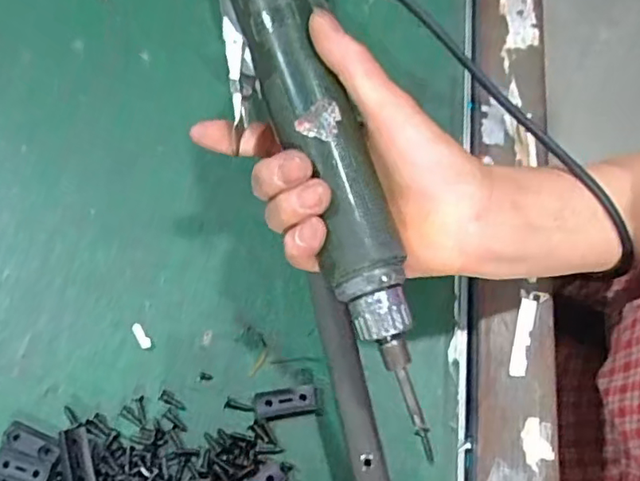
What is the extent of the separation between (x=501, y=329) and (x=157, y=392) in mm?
206

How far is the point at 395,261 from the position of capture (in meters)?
0.264

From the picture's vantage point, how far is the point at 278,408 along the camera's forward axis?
1.094ft

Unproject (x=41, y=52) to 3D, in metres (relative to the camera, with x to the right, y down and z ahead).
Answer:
(-0.205, -0.139, 0.431)

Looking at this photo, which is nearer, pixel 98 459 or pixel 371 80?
pixel 371 80

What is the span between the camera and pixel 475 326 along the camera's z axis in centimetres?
35.5

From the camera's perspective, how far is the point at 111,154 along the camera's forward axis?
1.309 feet

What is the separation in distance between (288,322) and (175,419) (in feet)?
0.282

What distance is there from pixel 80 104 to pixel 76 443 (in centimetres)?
22.9

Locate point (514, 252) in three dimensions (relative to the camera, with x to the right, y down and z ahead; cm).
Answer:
(9.7, 0.6, 29.1)

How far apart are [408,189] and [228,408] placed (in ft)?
0.554

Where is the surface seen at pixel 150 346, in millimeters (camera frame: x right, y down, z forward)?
(-103, 64, 354)

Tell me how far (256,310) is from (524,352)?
0.163 m

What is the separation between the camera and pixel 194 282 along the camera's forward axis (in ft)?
1.215

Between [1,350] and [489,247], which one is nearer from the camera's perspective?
[489,247]

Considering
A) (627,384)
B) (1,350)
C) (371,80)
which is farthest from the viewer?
(1,350)

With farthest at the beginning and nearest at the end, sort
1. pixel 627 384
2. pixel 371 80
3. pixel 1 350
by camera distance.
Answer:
pixel 1 350 → pixel 627 384 → pixel 371 80

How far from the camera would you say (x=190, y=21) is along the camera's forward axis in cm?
44.0

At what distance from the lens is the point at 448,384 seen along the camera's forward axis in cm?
34.2

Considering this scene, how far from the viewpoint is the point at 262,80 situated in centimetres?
28.6

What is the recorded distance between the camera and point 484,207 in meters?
0.277

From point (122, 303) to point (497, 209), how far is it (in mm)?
230
